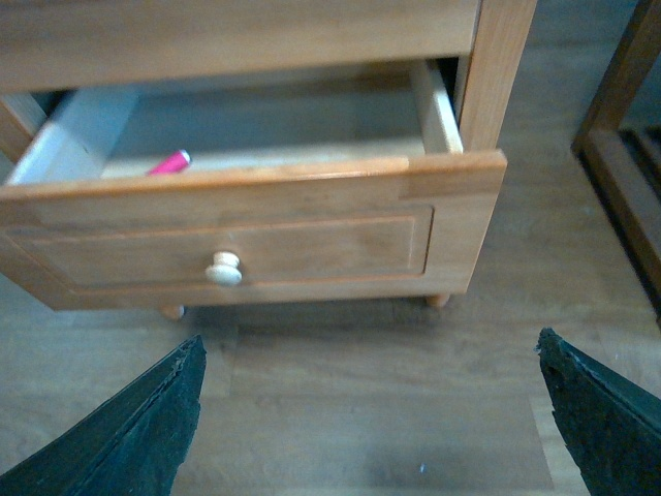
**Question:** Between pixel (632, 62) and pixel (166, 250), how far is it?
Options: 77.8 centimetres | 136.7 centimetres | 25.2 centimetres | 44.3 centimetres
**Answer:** 77.8 centimetres

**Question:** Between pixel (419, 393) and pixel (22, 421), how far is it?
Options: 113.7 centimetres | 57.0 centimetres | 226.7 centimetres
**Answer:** 57.0 centimetres

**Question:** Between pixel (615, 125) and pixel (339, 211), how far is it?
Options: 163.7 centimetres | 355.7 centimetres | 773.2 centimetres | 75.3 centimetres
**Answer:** 75.3 centimetres

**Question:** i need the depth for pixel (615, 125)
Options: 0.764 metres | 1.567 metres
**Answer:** 0.764 metres

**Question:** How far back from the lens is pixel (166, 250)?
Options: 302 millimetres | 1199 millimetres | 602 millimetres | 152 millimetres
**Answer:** 302 millimetres

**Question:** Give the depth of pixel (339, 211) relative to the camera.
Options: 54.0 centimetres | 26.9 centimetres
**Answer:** 26.9 centimetres

